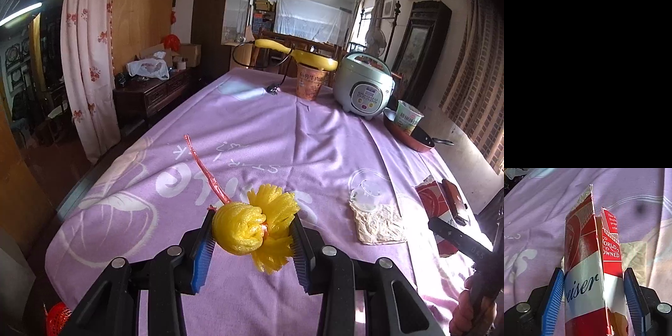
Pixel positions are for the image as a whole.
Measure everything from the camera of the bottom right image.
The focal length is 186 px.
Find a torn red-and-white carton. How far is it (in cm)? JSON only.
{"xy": [591, 277], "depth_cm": 10.3}
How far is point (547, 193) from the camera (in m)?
0.459
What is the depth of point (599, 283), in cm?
9.8
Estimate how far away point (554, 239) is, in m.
0.303
